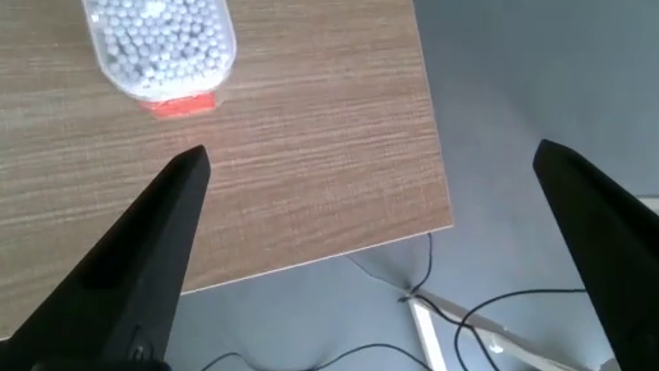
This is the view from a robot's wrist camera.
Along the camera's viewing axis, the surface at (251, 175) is 0.285 m out.
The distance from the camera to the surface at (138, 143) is 0.265 m.
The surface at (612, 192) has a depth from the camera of 0.092 m.
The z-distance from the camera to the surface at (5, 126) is 0.245 m.
